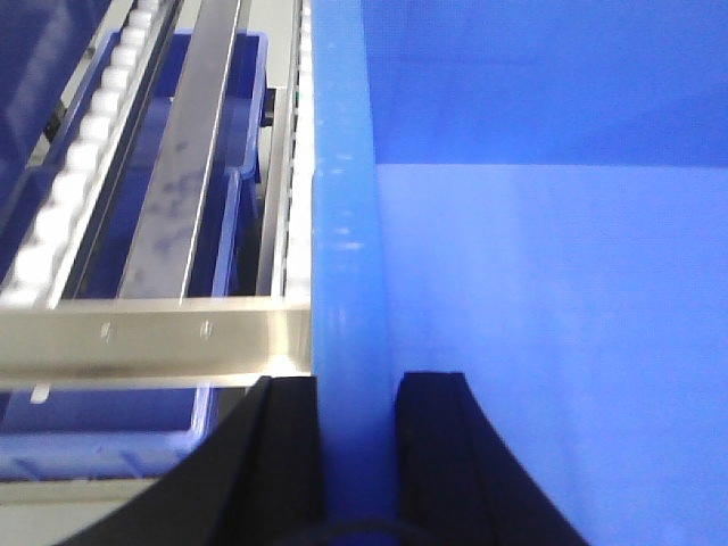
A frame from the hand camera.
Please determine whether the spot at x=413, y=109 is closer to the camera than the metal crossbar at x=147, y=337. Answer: yep
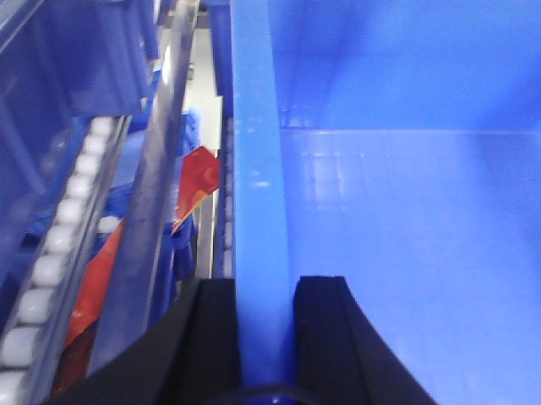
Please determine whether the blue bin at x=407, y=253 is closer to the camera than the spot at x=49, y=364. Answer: yep
